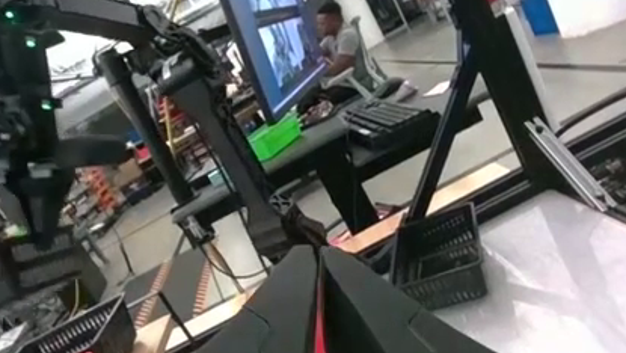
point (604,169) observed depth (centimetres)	72
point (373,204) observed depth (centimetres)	117
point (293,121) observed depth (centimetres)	118
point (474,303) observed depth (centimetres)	58
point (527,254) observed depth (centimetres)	62
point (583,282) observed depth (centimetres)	53
